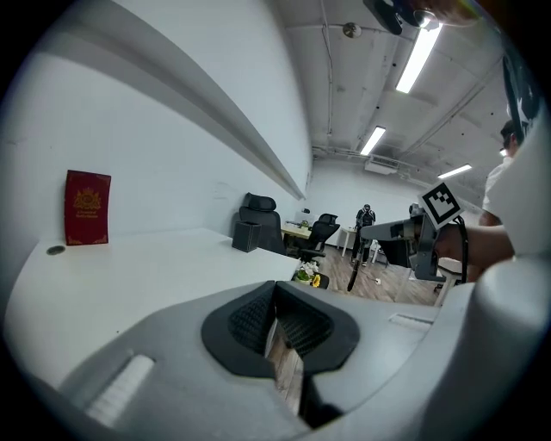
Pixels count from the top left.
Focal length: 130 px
How far from the camera would you say point (x=221, y=183) is in cm? Return JSON.

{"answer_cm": 84}

How far from the camera would you say point (x=369, y=139) is in cm? Return JSON.

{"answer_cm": 221}

How far from the camera would you say point (x=349, y=201) is in cm? Return JSON.

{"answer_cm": 414}

How far from the camera would you say point (x=234, y=102) is in cm? Return JSON.

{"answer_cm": 54}

How far from the camera would you say point (x=387, y=190) is in cm? Return JSON.

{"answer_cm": 377}

How far from the camera would you say point (x=295, y=239) is in cm? Return JSON.

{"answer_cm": 227}

